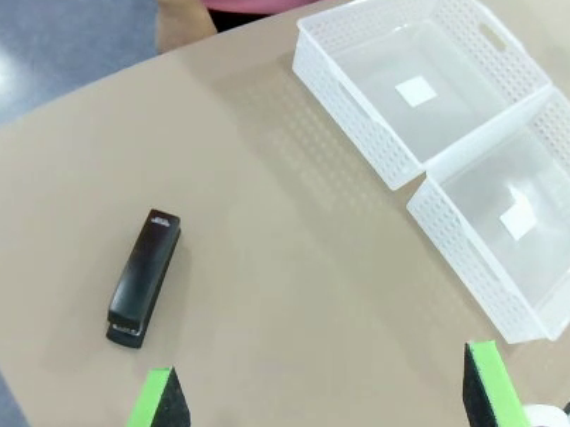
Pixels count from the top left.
How wide is the stapler located at x=143, y=276, for grasping purposes?
Answer: ~0.034 meters
how big is the stapler located at x=143, y=276 lengthwise
Answer: ~0.119 meters
What's the camera depth reading for the baskets located at x=471, y=286?
Answer: ~0.520 meters
Tell me how far into the scene the stapler located at x=143, y=276 sits, measured from the camera.
Answer: ~0.402 meters
